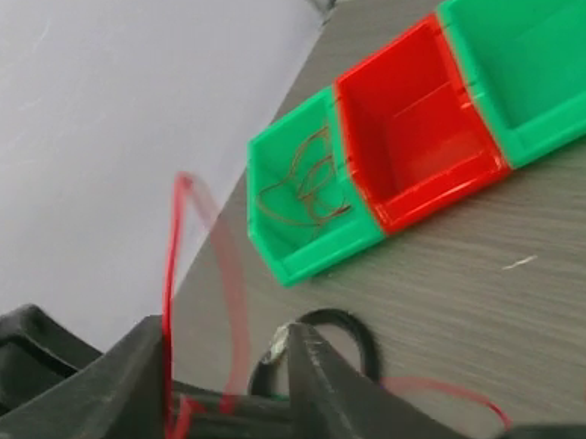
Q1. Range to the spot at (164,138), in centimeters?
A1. That's 81.3 cm.

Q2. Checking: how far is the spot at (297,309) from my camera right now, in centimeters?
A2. 61.7 cm or so.

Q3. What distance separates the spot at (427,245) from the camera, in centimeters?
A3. I'd say 55.1 cm.

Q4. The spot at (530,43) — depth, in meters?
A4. I'd estimate 0.591 m.

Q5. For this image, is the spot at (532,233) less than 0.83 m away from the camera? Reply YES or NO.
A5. YES

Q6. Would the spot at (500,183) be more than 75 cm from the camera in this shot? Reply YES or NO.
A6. NO

